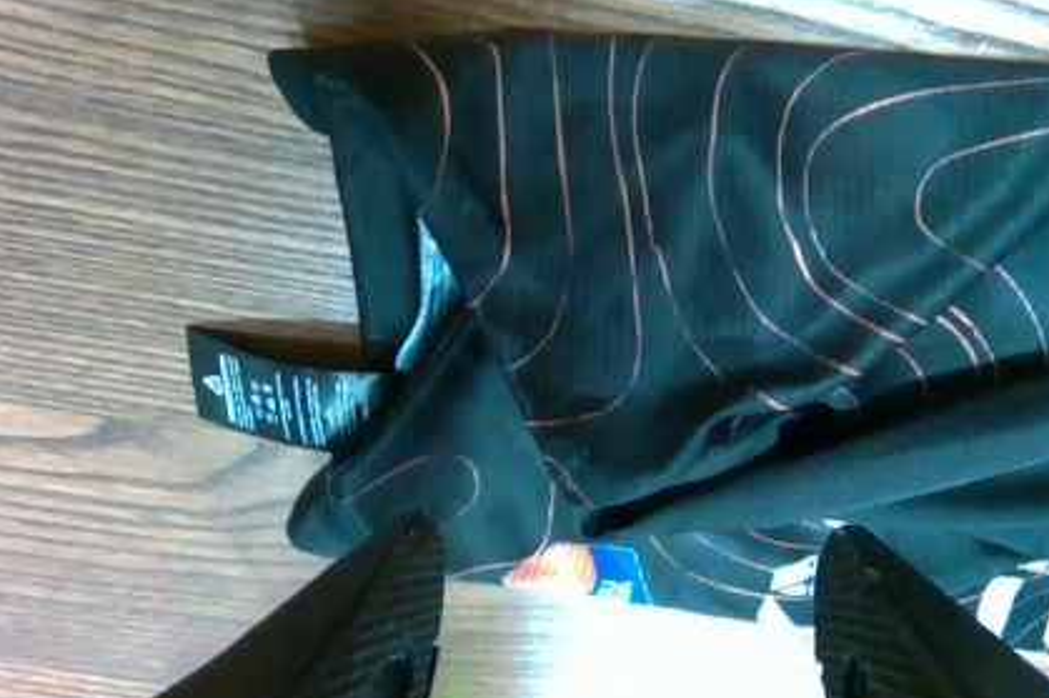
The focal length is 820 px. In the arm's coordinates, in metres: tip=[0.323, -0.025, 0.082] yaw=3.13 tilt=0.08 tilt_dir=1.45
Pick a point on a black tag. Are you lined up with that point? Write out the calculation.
Black tag: at (291, 404)
Where the gripper would land: (636, 237)
Offset right in the image ≈ -0.082 m
Offset up in the image ≈ -0.051 m
Image right, in the arm's axes = (cos(yaw), sin(yaw)) = (cos(3.13), sin(3.13)) = (-1.000, 0.012)
Image up, in the arm's axes = (-sin(yaw), cos(yaw)) = (-0.012, -1.000)
Move = offset right × image right + offset up × image up = -0.082 × (-1.000, 0.012) + (-0.051) × (-0.012, -1.000) = (0.083, 0.050) m
New position = tip + move = (0.323, -0.025) + (0.083, 0.050) = (0.406, 0.025) m
Length of the move = √(0.083² + 0.050²) = 0.097 m
Lined up (within 0.02 m)? 0.097 ≥ 0.02, so no
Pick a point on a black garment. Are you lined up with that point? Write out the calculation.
Black garment: at (987, 306)
Where the gripper would land: (636, 237)
Offset right in the image ≈ 0.075 m
Offset up in the image ≈ -0.017 m
Image right, in the arm's axes = (cos(yaw), sin(yaw)) = (cos(3.13), sin(3.13)) = (-1.000, 0.012)
Image up, in the arm's axes = (-sin(yaw), cos(yaw)) = (-0.012, -1.000)
Move = offset right × image right + offset up × image up = 0.075 × (-1.000, 0.012) + (-0.017) × (-0.012, -1.000) = (-0.075, 0.018) m
New position = tip + move = (0.323, -0.025) + (-0.075, 0.018) = (0.248, -0.007) m
Length of the move = √((-0.075)² + 0.018²) = 0.077 m
Lined up (within 0.02 m)? 0.077 ≥ 0.02, so no
